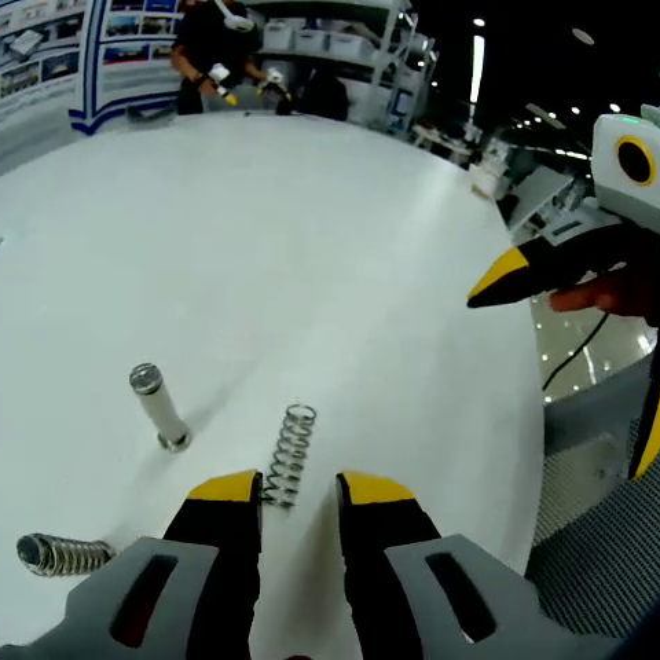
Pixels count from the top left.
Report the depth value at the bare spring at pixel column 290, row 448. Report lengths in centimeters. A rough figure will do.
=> 14 cm
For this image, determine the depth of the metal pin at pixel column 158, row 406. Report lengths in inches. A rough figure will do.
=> 4 in
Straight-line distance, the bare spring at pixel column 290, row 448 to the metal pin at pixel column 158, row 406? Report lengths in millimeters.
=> 69 mm
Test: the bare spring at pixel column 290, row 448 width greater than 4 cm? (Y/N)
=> N
